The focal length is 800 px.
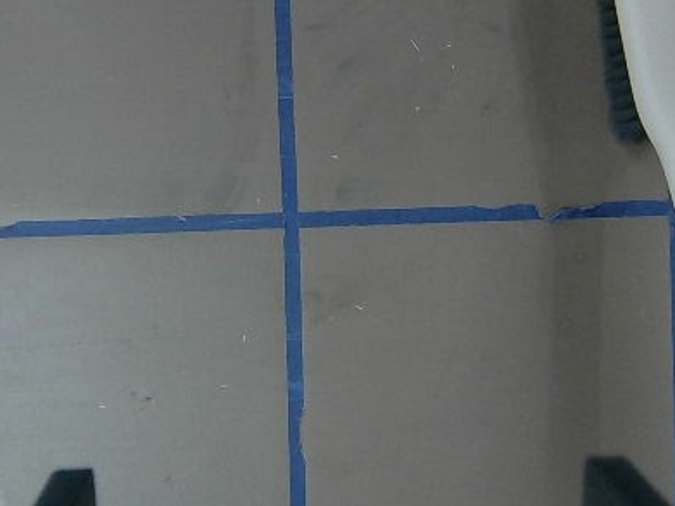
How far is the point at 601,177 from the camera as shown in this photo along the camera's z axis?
0.50 metres

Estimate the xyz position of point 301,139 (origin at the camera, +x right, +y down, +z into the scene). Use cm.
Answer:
(-2.2, -7.1, 49.3)

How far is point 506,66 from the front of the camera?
495mm

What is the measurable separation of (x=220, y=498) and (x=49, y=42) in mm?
304

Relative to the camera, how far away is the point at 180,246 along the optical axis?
0.49 meters

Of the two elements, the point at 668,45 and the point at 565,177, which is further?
the point at 565,177

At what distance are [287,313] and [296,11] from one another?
0.615 feet

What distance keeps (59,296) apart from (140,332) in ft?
0.18

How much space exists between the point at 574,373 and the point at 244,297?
20.8 centimetres

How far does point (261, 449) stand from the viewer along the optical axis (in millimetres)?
507

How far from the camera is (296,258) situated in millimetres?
499

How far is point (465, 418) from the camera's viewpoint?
51.1 cm

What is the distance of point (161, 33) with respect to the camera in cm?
48.4

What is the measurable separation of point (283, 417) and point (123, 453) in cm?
10.3

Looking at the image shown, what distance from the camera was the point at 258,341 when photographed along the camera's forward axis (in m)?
0.50

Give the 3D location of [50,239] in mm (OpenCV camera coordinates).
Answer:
(-179, -8, 491)

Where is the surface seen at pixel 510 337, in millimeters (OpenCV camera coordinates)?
(105, 51, 508)

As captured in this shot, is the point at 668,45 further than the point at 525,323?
No

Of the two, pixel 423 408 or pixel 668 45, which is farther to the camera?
pixel 423 408

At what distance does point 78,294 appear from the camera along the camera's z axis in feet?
1.62

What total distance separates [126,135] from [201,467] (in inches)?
8.35
